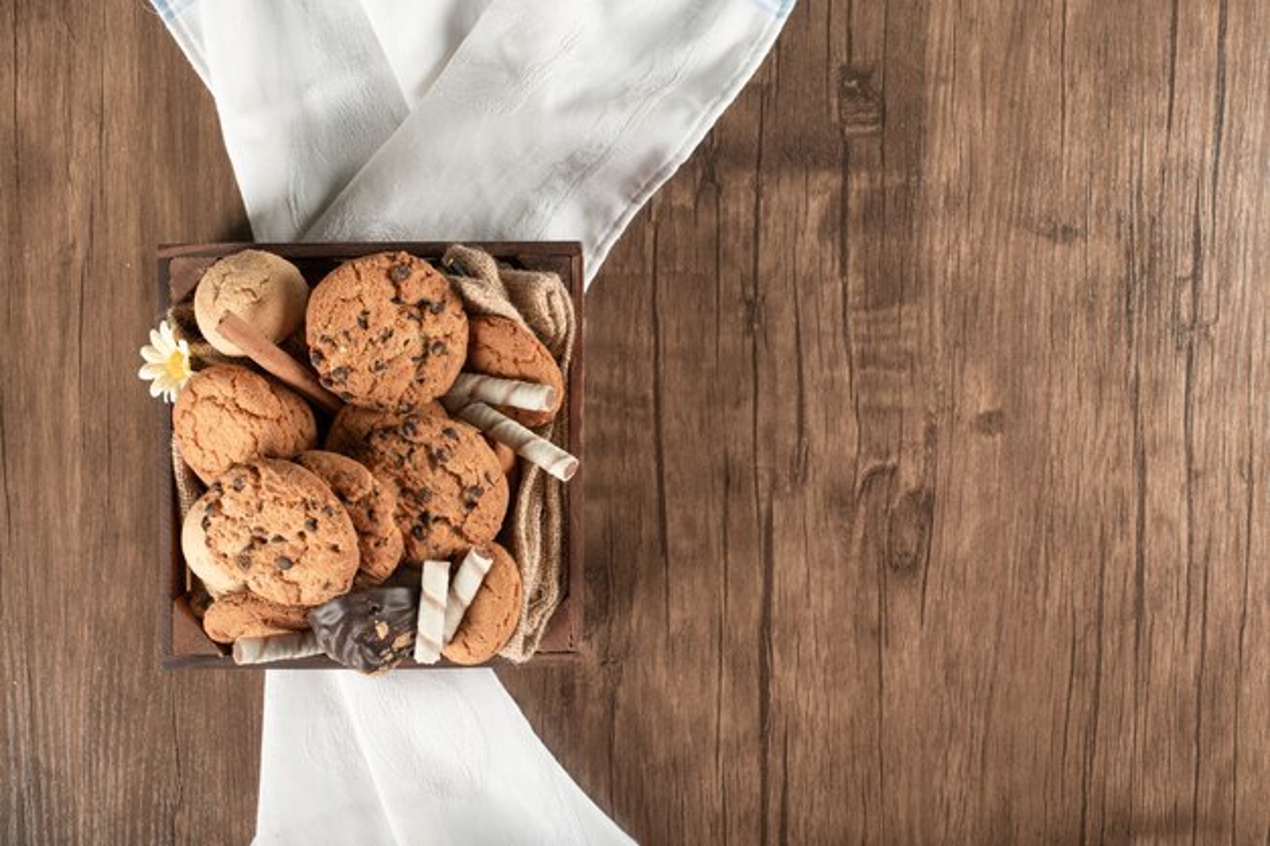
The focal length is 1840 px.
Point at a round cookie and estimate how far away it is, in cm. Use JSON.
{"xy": [429, 477], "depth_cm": 71.2}
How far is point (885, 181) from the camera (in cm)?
87.0
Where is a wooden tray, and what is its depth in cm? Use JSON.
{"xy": [315, 266], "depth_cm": 77.2}
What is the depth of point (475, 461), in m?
0.720
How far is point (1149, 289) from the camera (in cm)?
87.7
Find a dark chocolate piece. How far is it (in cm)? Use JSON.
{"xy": [368, 627], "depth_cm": 70.3}
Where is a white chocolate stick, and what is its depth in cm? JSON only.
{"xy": [516, 437], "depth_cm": 73.8}
